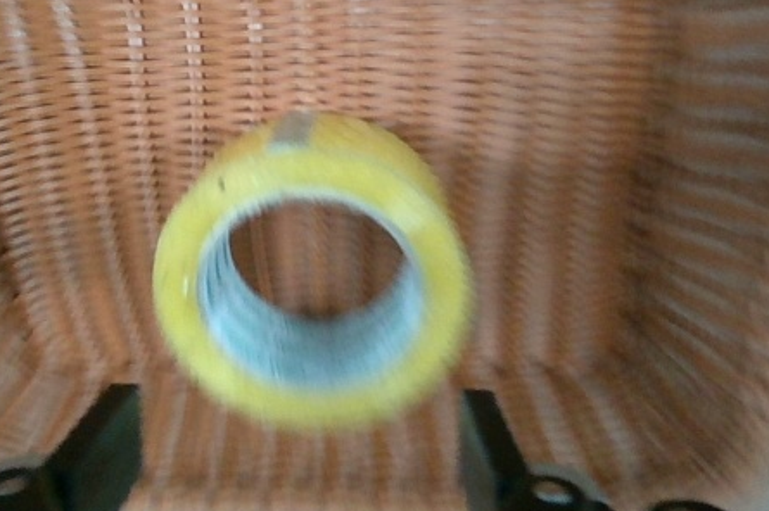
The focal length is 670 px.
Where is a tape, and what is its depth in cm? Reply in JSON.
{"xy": [289, 370], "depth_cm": 26.2}
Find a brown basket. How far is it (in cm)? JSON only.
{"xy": [603, 19], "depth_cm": 25.4}
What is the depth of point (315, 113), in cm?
26.4
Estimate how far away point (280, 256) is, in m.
0.292
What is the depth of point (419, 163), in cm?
26.3
